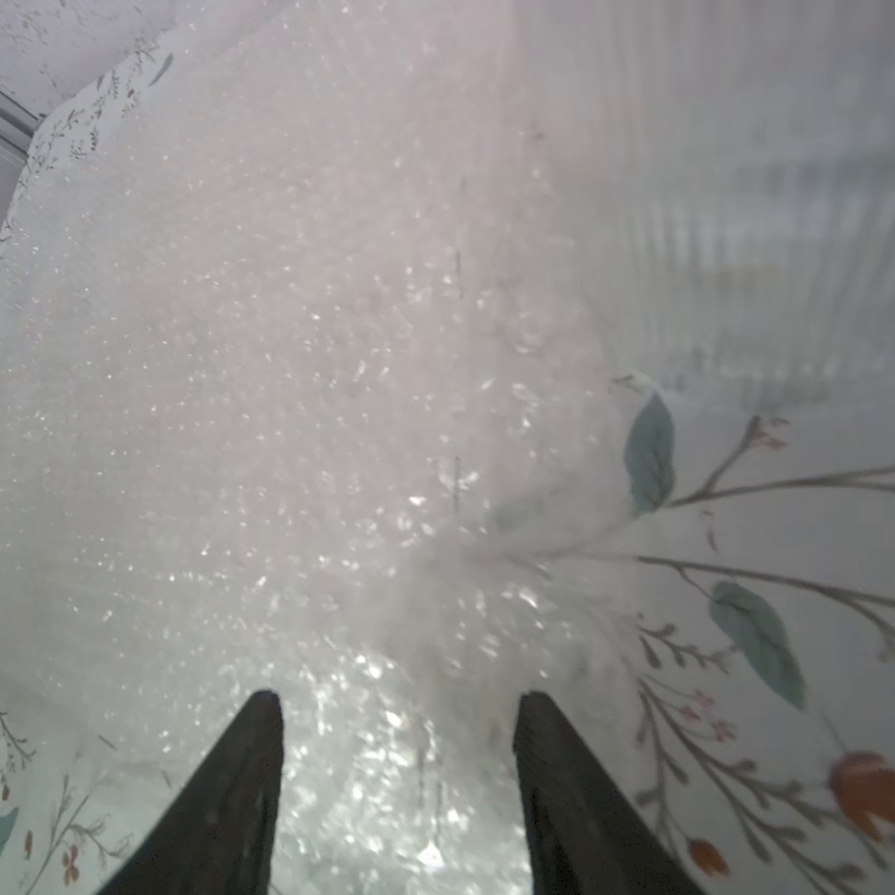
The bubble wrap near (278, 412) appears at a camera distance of 192 mm.
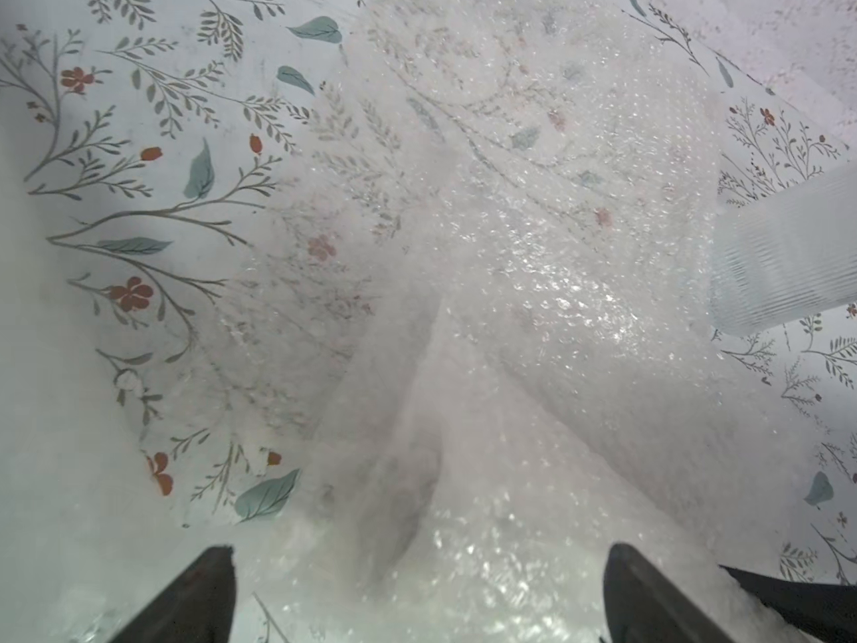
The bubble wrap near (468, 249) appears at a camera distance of 265 mm.
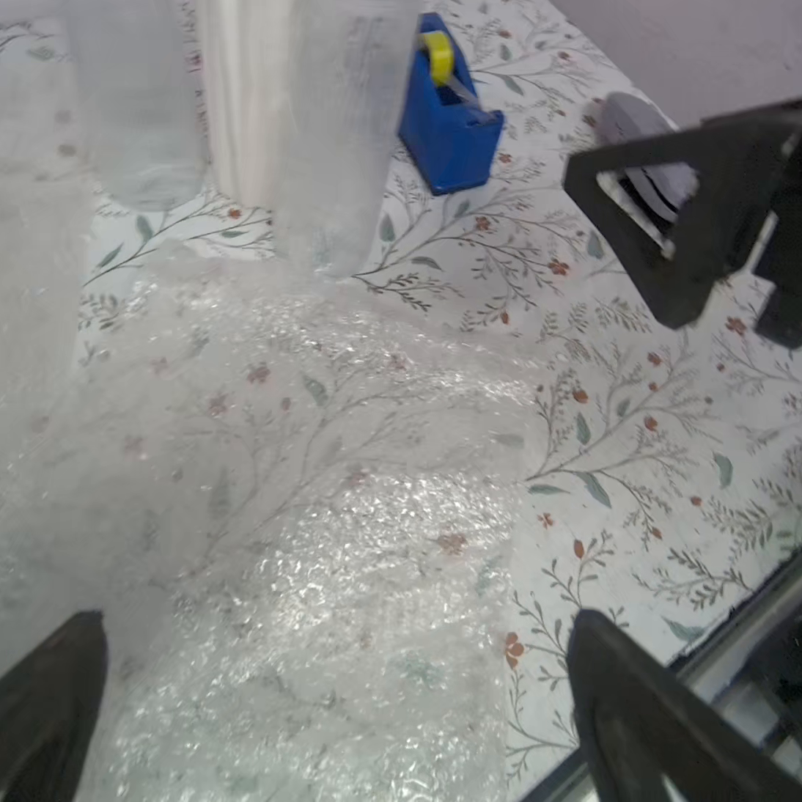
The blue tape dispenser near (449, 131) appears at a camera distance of 409 mm.
